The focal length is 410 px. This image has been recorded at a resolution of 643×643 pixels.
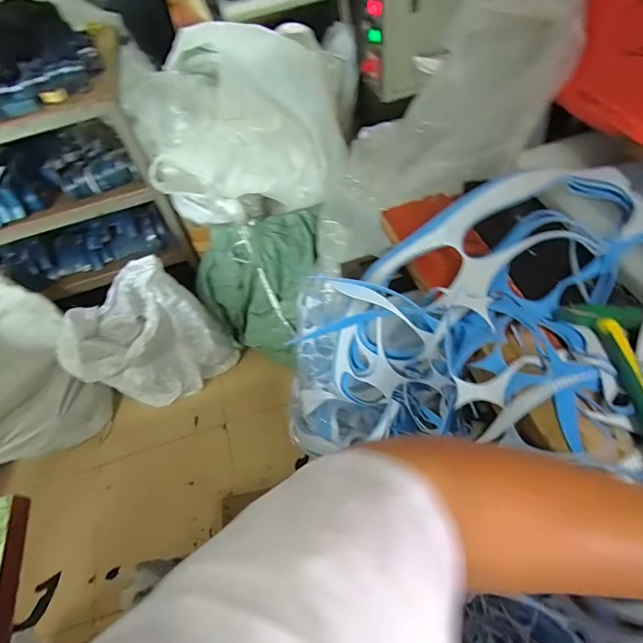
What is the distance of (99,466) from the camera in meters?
1.543

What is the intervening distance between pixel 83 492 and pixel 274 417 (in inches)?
29.05

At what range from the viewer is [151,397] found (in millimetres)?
1616

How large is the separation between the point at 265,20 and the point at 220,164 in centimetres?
51.0

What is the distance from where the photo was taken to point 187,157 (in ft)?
3.799

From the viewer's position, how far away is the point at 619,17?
1.750ft

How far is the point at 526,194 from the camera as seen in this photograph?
533mm

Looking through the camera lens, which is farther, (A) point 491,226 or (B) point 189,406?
(B) point 189,406

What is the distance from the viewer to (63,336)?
4.537 feet

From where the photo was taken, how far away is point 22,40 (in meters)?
1.146

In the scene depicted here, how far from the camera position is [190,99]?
123.1 cm

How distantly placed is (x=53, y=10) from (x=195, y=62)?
0.435 m

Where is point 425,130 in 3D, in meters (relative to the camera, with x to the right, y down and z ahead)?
(0.204, -0.377, 0.808)

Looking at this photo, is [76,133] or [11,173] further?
[76,133]

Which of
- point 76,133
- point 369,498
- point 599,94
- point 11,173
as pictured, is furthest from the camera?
point 76,133

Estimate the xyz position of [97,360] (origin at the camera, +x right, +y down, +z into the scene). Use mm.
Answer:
(-791, 136, 1444)

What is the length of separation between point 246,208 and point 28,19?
769mm

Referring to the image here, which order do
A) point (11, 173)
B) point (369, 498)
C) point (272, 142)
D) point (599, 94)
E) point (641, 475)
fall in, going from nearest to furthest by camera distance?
point (369, 498) → point (641, 475) → point (599, 94) → point (272, 142) → point (11, 173)

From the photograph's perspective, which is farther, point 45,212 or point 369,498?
point 45,212

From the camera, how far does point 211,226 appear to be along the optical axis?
1354mm

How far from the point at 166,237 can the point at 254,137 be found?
0.638 meters

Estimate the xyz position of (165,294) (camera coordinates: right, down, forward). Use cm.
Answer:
(-49.9, -8.6, 131.0)

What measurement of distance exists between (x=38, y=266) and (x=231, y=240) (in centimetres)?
78.3
